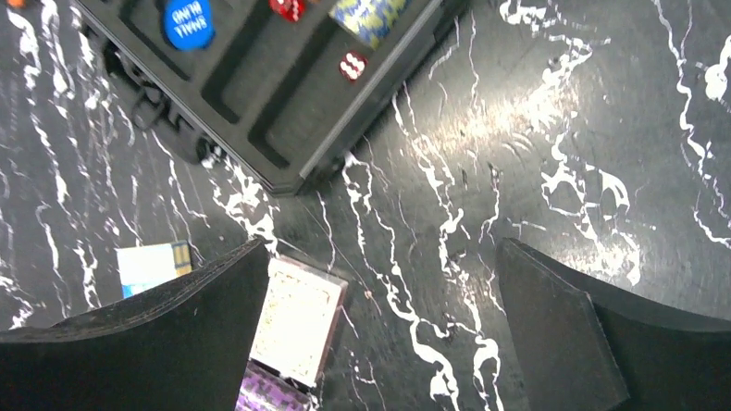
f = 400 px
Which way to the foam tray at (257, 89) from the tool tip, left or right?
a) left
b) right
a
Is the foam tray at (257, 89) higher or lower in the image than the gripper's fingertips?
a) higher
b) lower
a
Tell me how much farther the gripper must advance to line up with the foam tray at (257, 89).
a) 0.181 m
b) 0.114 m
a
